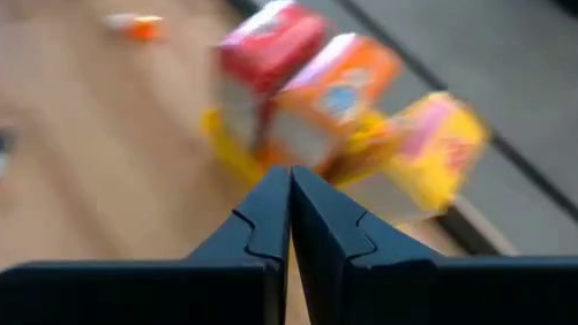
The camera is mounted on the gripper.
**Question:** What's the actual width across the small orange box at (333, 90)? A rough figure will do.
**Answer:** around 4 centimeters

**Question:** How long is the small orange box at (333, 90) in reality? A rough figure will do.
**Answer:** around 9 centimeters

